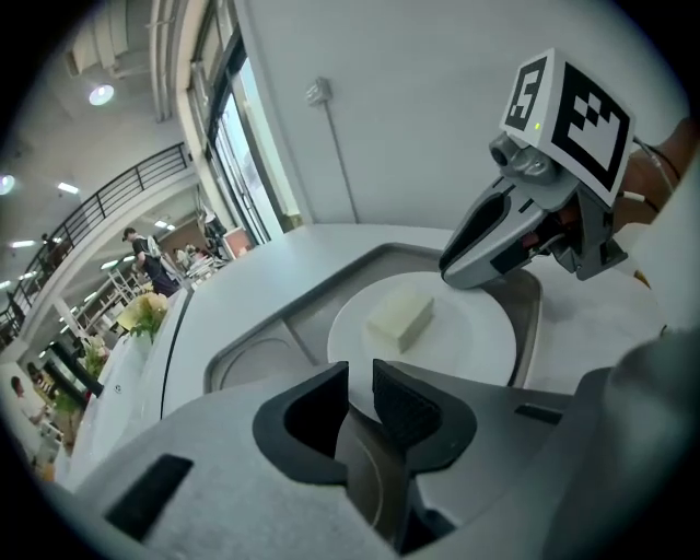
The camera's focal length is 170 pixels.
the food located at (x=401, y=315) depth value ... 0.135 m
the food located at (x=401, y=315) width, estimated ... 0.044 m
